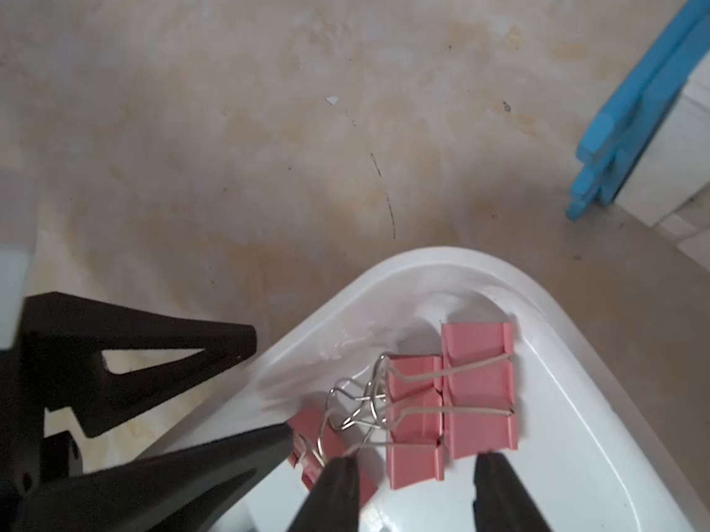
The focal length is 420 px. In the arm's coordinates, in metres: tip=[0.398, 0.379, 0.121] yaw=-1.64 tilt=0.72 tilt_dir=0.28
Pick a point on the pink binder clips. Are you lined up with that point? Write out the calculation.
Pink binder clips: pixel (446, 401)
Going straight down, the gripper lands at: (471, 423)
Offset right in the picture: about -0.011 m
Offset up in the picture: about 0.007 m
Picture right, in the arm's axes = (cos(yaw), sin(yaw)) = (cos(-1.64), sin(-1.64)) = (-0.069, -0.998)
Picture up, in the arm's axes = (-sin(yaw), cos(yaw)) = (0.998, -0.069)
Move = offset right * picture right + offset up * picture up = -0.011 * (-0.069, -0.998) + 0.007 * (0.998, -0.069) = (0.008, 0.010) m
New position = tip + move = (0.398, 0.379) + (0.008, 0.010) = (0.406, 0.389) m
Distance to move = sqrt(0.008^2 + 0.010^2) = 0.013 m
Lined up (within 0.02 m)? 0.013 < 0.02, so yes
